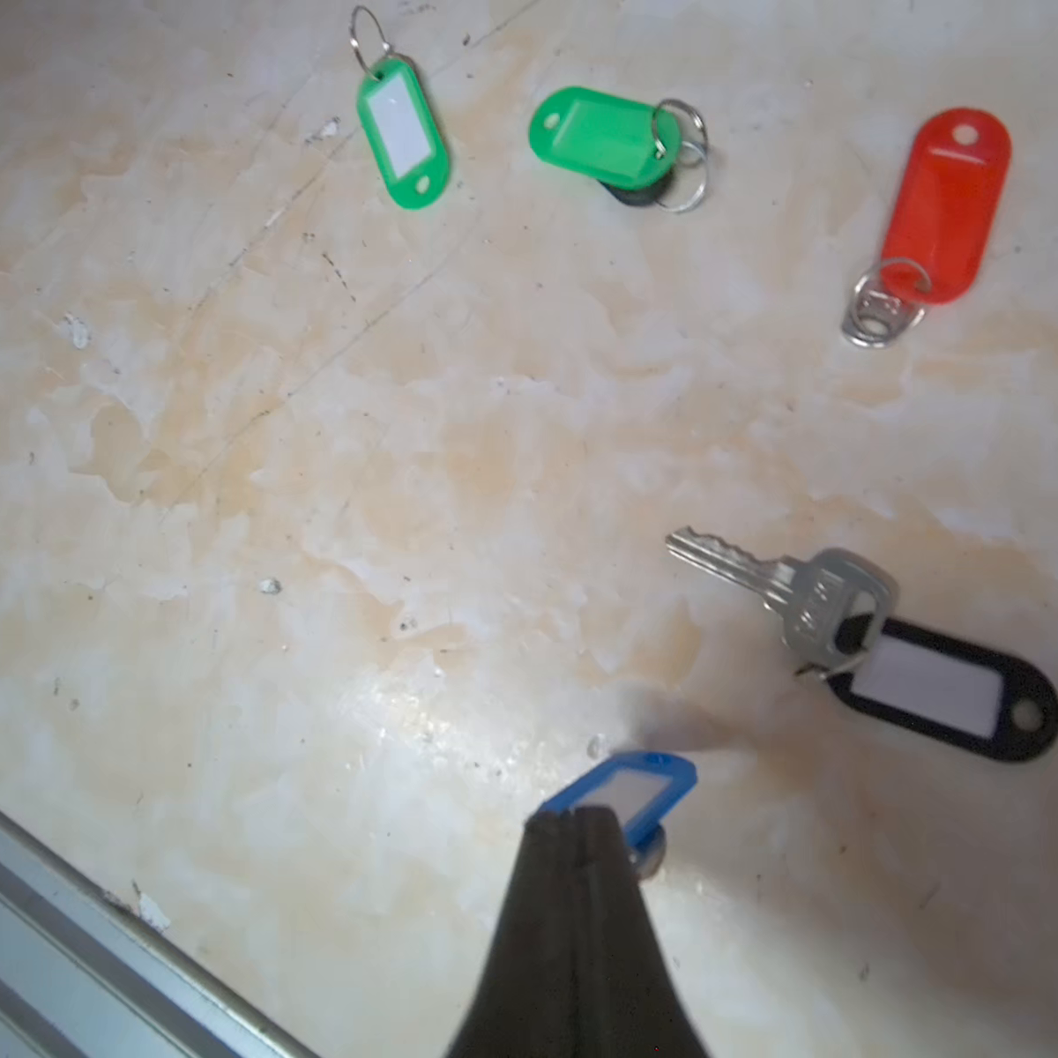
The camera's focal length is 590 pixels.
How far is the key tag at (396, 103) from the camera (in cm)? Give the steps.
Actual span: about 2.2 cm
Edge pixels: (360, 118), (423, 93)
Apparent span = sqrt((423 - 360)^2 + (118 - 93)^2) = 68 px
Distance = focal length * actual span / apparent span = 590 * 2.2 / 68 = 19.1 cm
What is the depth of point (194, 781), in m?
0.187
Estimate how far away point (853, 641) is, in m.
0.140
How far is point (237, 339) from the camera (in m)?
0.200
